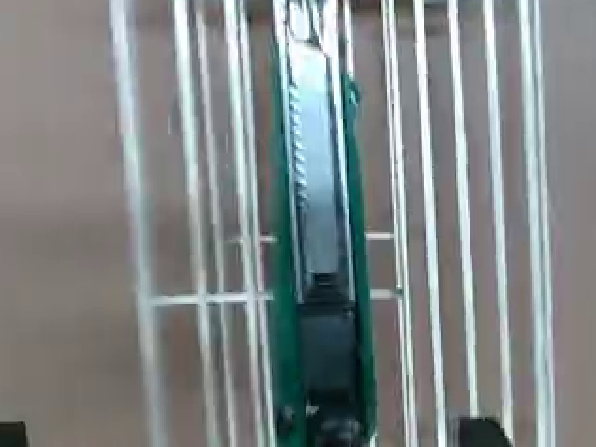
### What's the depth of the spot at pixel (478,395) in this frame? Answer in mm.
Around 428 millimetres.

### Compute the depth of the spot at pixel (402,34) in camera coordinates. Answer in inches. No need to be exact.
Looks like 16 inches.

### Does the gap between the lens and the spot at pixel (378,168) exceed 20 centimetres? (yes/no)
Yes.

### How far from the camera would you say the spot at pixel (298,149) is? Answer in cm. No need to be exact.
Close to 29 centimetres.

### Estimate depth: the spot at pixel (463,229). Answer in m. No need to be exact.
It's 0.41 metres away.

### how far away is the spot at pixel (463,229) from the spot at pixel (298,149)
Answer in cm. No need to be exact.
Roughly 15 centimetres in a straight line.

